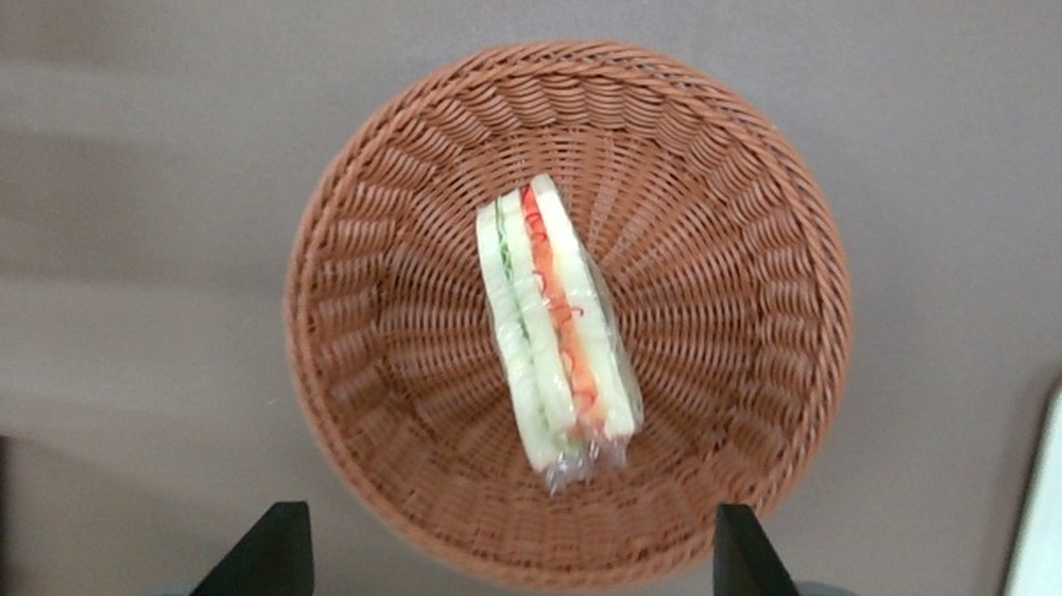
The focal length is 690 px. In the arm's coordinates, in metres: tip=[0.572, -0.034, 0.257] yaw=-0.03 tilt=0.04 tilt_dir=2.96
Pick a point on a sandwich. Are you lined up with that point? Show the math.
Sandwich: pixel (554, 341)
Spot straight below the gripper: (553, 366)
Error right in the picture ≈ 0.000 m
Error up in the picture ≈ 0.009 m
Picture right, in the arm's axes = (cos(yaw), sin(yaw)) = (cos(-0.03), sin(-0.03)) = (1.000, -0.030)
Picture up, in the arm's axes = (-sin(yaw), cos(yaw)) = (0.030, 1.000)
Move = error right × picture right + error up × picture up = 0.000 × (1.000, -0.030) + 0.009 × (0.030, 1.000) = (0.000, 0.009) m
Goal = tip + move = (0.572, -0.034) + (0.000, 0.009) = (0.572, -0.025) m
Distance to move = √(0.000² + 0.009²) = 0.009 m
Lined up (within 0.02 m)? 0.009 < 0.02, so yes
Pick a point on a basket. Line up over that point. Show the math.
Basket: pixel (380, 304)
Spot straight below the gripper: (553, 366)
Error right in the picture ≈ -0.108 m
Error up in the picture ≈ 0.010 m
Picture right, in the arm's axes = (cos(yaw), sin(yaw)) = (cos(-0.03), sin(-0.03)) = (1.000, -0.030)
Picture up, in the arm's axes = (-sin(yaw), cos(yaw)) = (0.030, 1.000)
Move = error right × picture right + error up × picture up = -0.108 × (1.000, -0.030) + 0.010 × (0.030, 1.000) = (-0.108, 0.013) m
Goal = tip + move = (0.572, -0.034) + (-0.108, 0.013) = (0.464, -0.021) m
Distance to move = √((-0.108)² + 0.013²) = 0.109 m
Lined up already (within 0.02 m)? 0.109 ≥ 0.02, so no
